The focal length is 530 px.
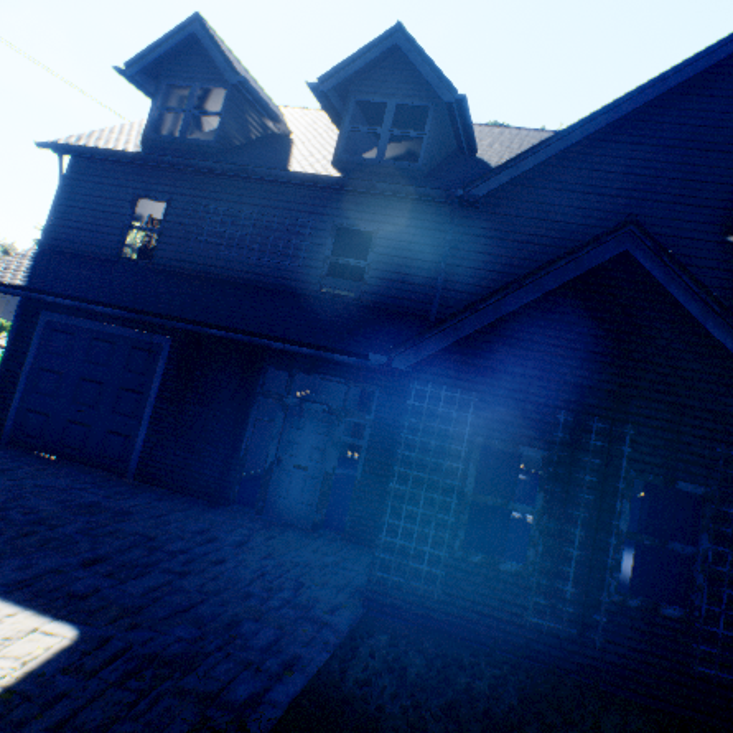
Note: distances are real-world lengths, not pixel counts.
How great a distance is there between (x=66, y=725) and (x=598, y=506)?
18.9 ft

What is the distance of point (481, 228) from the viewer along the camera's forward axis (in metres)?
10.0

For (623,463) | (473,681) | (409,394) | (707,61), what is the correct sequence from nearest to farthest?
(473,681) < (623,463) < (409,394) < (707,61)

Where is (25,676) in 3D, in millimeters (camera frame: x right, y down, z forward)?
(-2901, 2632, 5283)

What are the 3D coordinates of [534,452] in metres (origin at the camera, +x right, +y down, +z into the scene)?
(2.27, 1.13, 7.00)

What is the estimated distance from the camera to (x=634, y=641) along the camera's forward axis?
653cm

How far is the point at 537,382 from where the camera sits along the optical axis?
23.3ft

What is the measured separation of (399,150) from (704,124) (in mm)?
9977

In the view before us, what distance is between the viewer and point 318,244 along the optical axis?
36.2 ft

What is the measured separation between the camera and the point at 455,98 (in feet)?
32.5

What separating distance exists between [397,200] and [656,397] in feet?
20.9

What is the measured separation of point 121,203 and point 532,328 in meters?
10.2

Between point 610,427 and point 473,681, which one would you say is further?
point 610,427

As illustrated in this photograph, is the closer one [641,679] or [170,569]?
[641,679]

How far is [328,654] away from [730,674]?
471cm

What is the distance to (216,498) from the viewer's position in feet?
36.8

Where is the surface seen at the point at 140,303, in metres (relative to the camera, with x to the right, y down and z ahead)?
(-4.35, -1.29, 10.84)

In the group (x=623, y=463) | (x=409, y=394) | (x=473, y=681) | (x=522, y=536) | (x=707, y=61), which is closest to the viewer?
(x=473, y=681)

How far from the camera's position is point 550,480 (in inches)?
273

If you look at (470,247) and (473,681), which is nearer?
(473,681)

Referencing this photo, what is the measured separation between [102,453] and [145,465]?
1.12m

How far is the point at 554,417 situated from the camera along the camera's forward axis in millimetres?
7002

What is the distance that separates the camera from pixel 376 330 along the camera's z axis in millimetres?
9824
